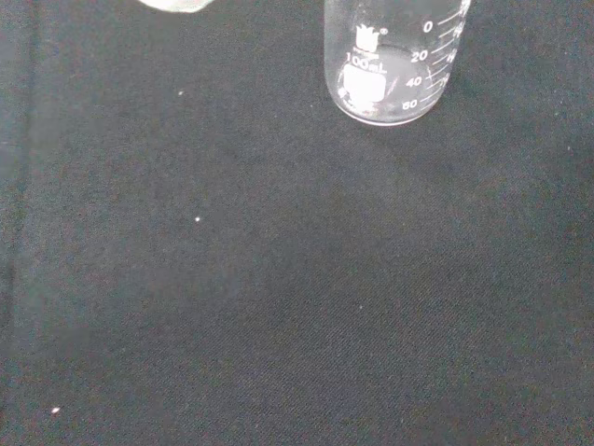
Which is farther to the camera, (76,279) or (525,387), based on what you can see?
(76,279)

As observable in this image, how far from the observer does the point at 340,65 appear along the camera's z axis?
0.216 m

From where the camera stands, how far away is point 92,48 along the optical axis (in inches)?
10.11

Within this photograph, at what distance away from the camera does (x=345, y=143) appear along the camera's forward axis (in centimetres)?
22.8

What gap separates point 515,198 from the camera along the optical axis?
0.701ft

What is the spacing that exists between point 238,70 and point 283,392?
140 millimetres

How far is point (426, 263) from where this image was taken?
201mm

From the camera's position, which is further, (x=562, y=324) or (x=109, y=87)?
(x=109, y=87)

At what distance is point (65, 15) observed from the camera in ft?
0.877

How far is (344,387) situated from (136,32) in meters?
0.183

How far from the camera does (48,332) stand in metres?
0.192

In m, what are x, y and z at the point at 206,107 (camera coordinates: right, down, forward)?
(-0.038, -0.048, 0.239)

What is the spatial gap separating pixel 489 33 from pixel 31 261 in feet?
0.695

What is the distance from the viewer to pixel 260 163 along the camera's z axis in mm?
224

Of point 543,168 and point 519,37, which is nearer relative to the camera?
point 543,168

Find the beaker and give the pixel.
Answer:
(389,63)

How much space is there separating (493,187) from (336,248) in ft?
0.215

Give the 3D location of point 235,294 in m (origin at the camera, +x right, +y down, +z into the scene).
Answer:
(-0.021, 0.025, 0.197)
